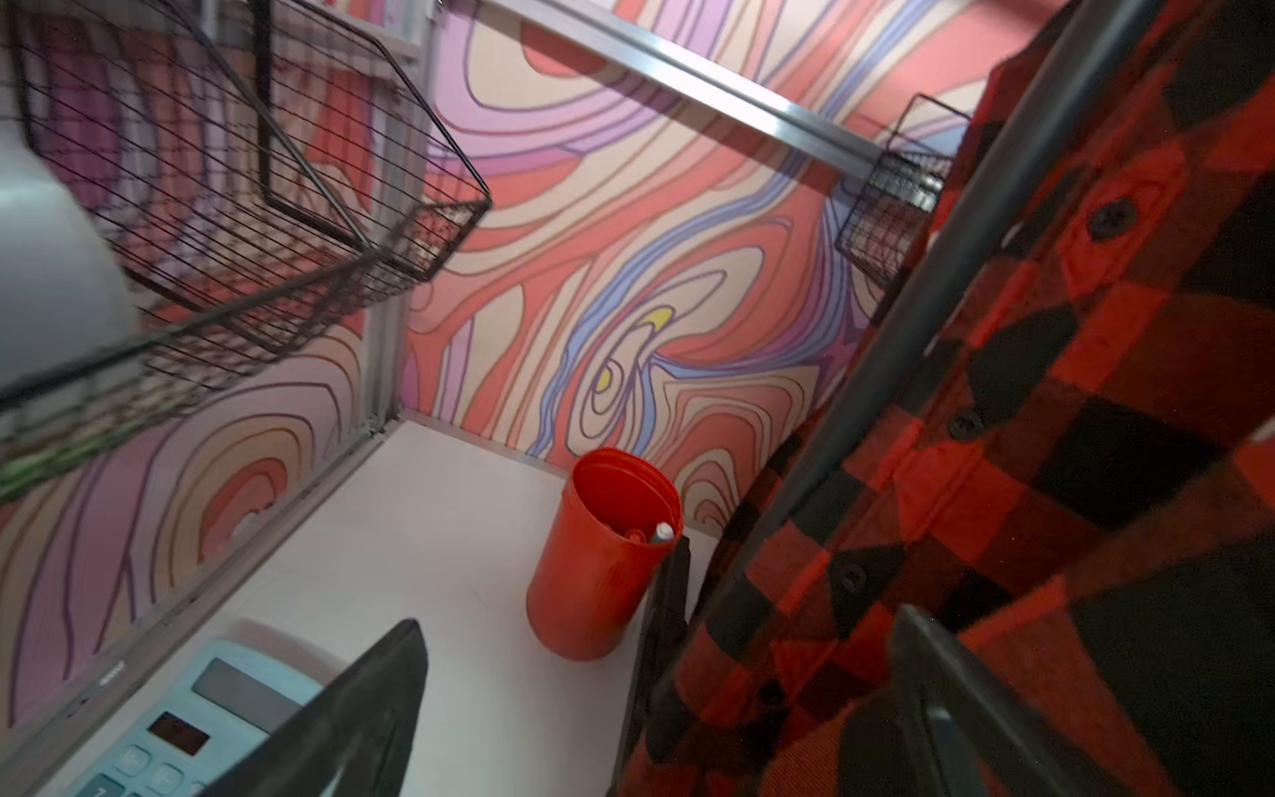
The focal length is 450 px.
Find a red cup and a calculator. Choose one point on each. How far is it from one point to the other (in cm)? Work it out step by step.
Red cup: pixel (601, 552), depth: about 35.2 cm
Calculator: pixel (199, 718), depth: about 27.0 cm
Gap across the image: about 24.7 cm
Depth gap = 35.2 - 27.0 = 8.2 cm
Straight-line distance = sqrt(gap across the image^2 + depth gap^2) = sqrt(24.7^2 + 8.2^2) = 26.0 cm
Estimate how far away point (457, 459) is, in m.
0.555
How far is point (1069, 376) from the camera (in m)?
0.169
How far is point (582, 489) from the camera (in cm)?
43.2
